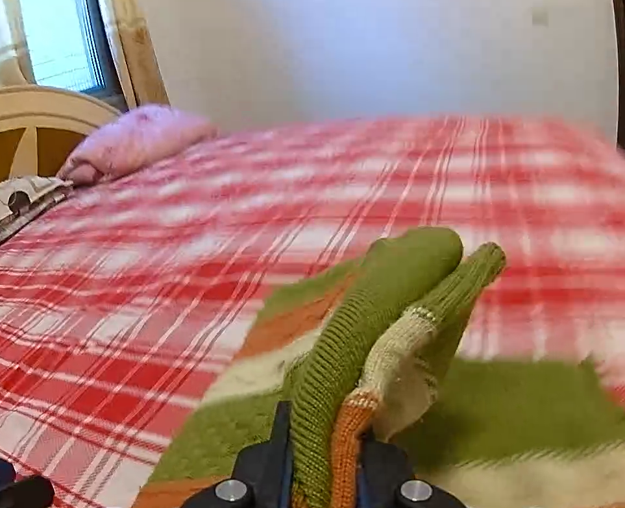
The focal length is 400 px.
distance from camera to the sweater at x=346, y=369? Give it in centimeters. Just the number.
10
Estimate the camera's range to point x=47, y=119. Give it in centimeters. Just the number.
136
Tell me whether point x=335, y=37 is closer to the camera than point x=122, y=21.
Nope
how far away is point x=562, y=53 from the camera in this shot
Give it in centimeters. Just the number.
159
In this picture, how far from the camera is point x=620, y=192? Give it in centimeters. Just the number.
48
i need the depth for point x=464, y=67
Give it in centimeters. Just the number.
183
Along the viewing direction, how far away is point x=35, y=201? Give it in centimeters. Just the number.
106
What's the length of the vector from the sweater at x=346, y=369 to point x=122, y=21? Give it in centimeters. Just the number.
218
